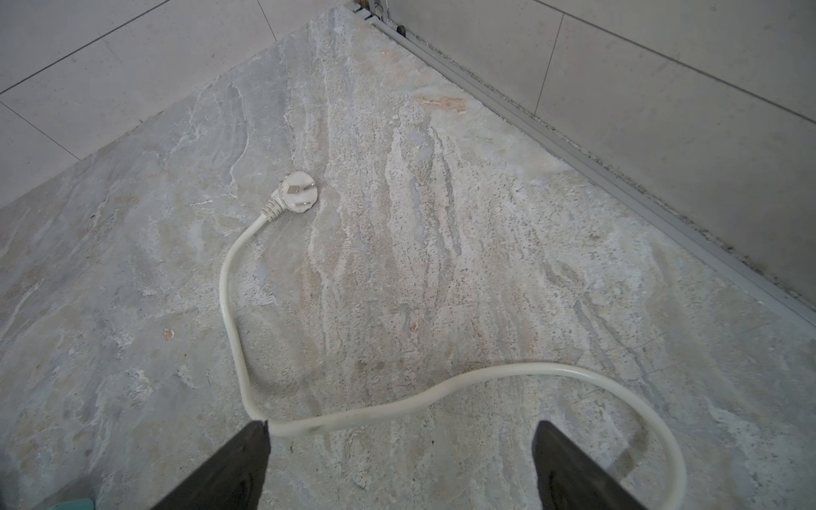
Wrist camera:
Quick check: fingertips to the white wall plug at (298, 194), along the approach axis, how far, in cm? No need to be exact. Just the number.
19
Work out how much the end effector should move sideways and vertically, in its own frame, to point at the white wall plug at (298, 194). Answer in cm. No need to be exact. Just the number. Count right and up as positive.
-8, 3
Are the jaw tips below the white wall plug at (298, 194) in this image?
yes
